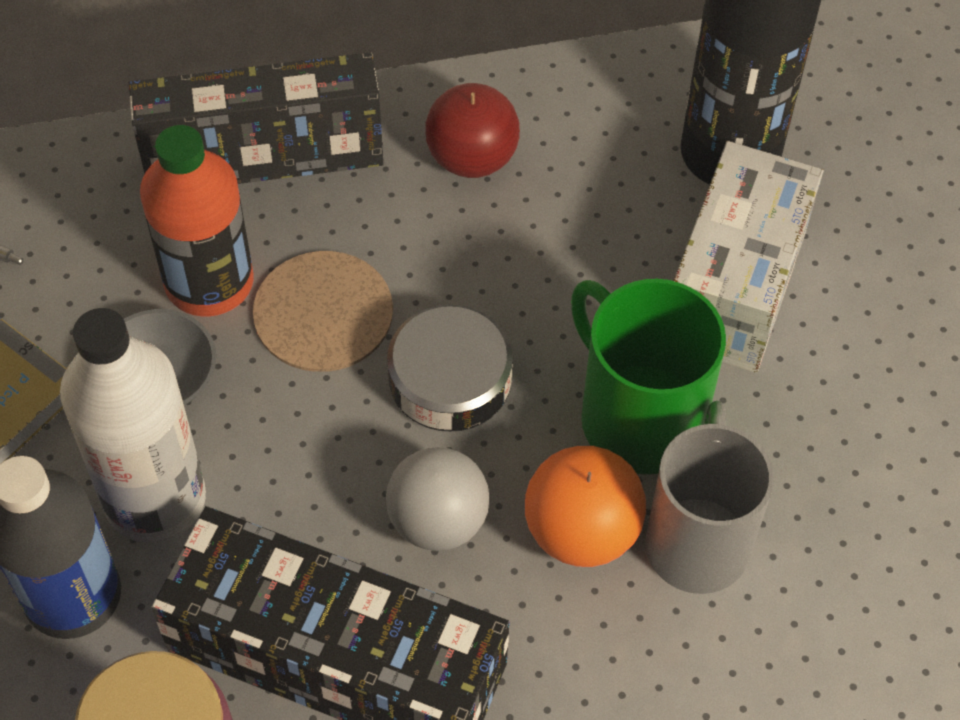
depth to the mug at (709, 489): 1.18m
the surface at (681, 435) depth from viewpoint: 1.11m
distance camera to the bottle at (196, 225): 1.17m
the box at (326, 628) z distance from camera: 1.07m
